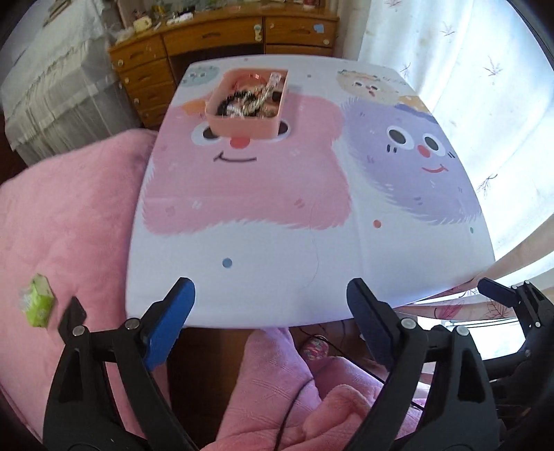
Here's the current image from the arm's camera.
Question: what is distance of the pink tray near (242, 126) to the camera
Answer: Approx. 306 millimeters

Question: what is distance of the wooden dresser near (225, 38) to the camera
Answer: Approx. 719 millimeters

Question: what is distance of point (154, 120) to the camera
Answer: Approx. 1137 millimeters

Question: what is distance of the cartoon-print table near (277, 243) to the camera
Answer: Approx. 261 millimeters

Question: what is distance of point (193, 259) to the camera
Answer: Approx. 252 millimeters

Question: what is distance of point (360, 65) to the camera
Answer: Approx. 479 millimeters

